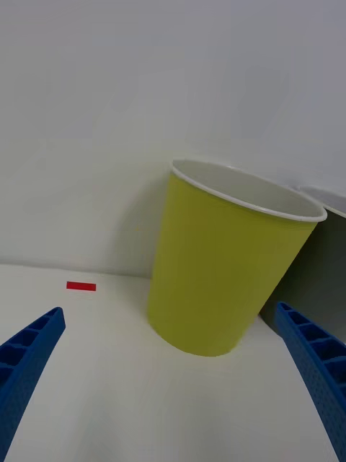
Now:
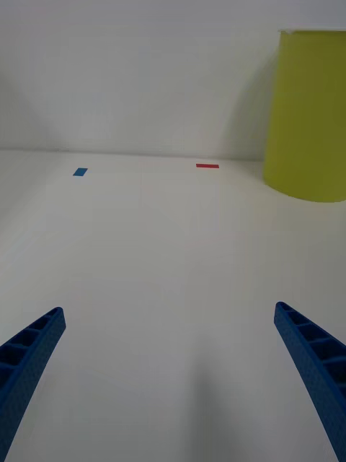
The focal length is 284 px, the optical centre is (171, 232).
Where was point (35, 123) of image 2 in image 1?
out of view
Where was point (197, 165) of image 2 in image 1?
[68, 285]
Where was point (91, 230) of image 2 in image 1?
out of view
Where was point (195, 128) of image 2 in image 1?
[71, 237]
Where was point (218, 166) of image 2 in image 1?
[94, 287]
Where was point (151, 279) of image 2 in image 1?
out of view
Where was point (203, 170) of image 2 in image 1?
[75, 294]
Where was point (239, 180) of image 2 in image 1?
[117, 316]
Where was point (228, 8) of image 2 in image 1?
[117, 119]
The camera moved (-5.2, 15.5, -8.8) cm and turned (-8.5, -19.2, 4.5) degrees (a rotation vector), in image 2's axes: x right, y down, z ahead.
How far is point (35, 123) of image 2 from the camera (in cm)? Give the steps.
Match in image 1: out of view, so can't triangulate
Depth ≈ 58.6 cm
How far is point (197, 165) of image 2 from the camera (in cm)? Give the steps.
Match in image 1: (68, 285)
Lens distortion: small
Without the rotation = (68, 285) rotated by (8.5, 19.2, -4.5) degrees = (171, 244)
Disparity in y = 244 - 165 = 79 px
Pixels from centre = 244 - 232 = 12 px
Depth = (focal length × move down - pixels from centre × move ahead) / disparity = (284 × 15.5 - 12 × (-8.8)) / 79 = (4402 - (-105.6)) / 79 = 4507.6 / 79 = 57.1 cm
